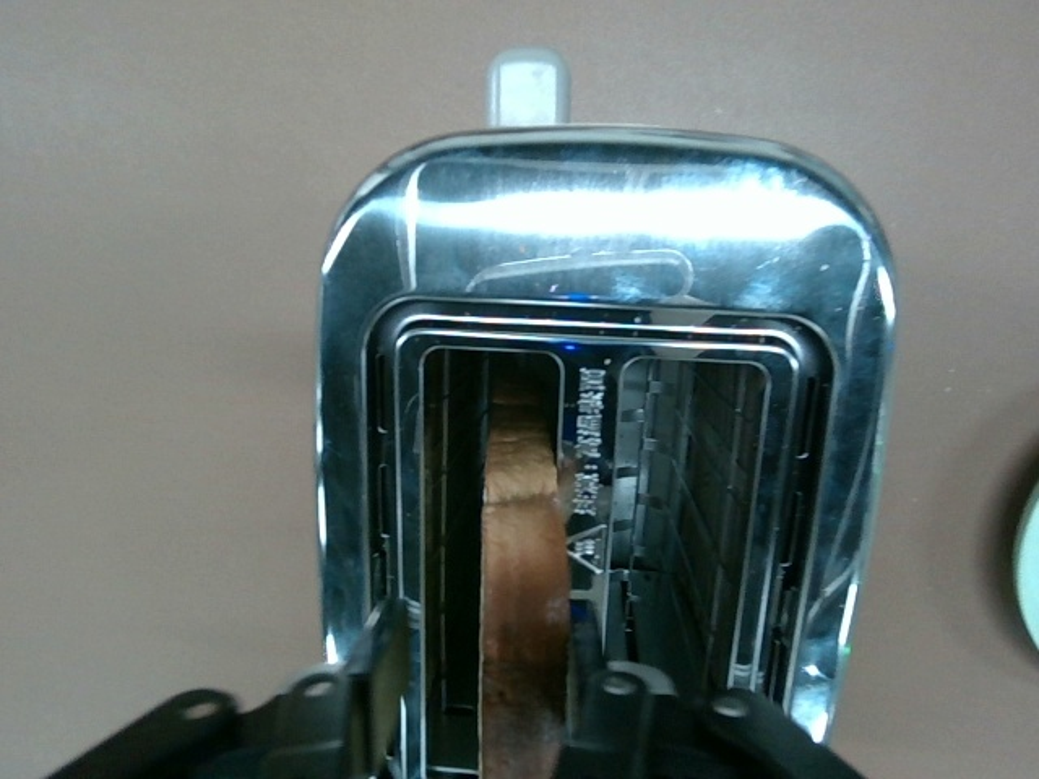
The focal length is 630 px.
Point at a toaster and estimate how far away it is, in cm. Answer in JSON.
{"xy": [687, 288], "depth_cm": 15.0}
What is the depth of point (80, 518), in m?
0.393
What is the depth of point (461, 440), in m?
0.193
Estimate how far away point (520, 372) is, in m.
0.199
